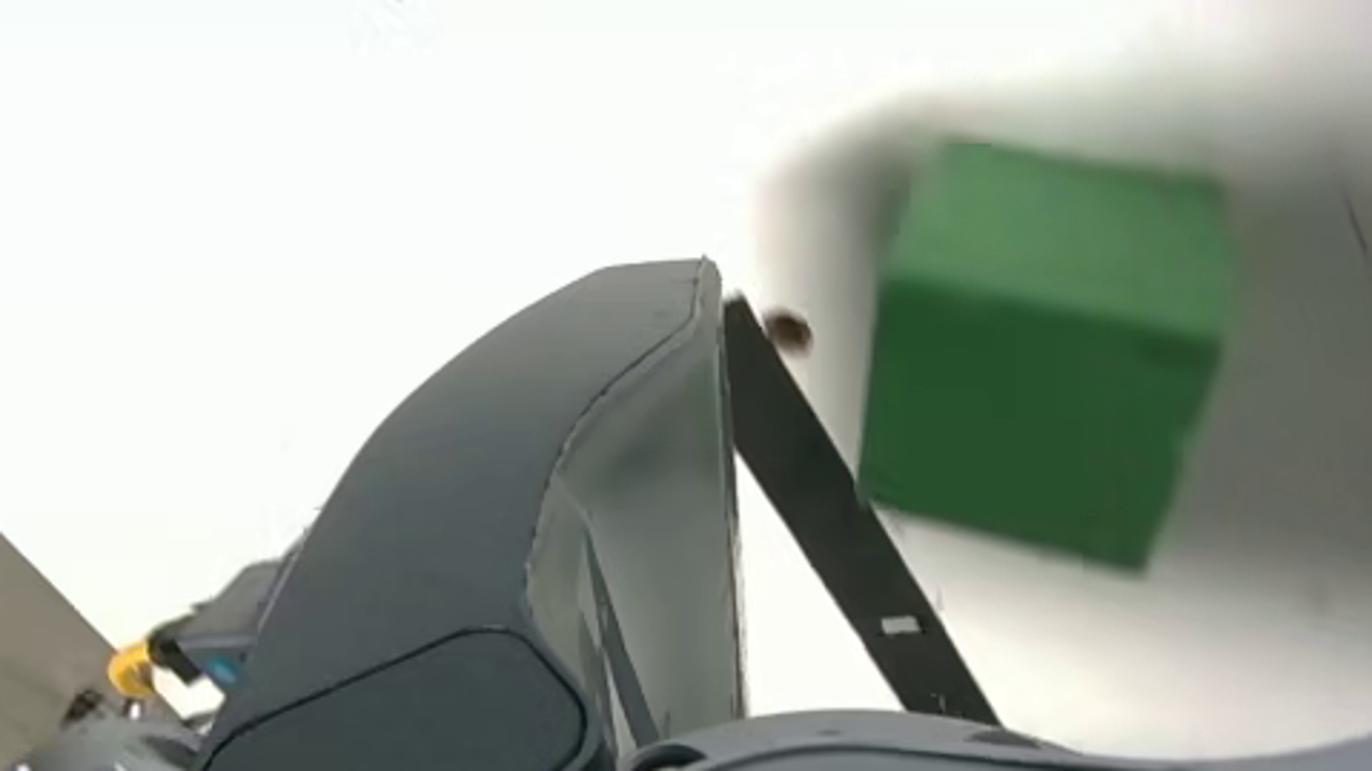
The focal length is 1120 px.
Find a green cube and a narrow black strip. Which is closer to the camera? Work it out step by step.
Green cube: at (1055, 288), depth ≈ 13.4 cm
Narrow black strip: at (783, 442), depth ≈ 21.1 cm
Depths: 13.4 < 21.1
Closer: green cube
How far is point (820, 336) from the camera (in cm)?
19.3
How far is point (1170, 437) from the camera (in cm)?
13.3
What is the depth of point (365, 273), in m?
0.22
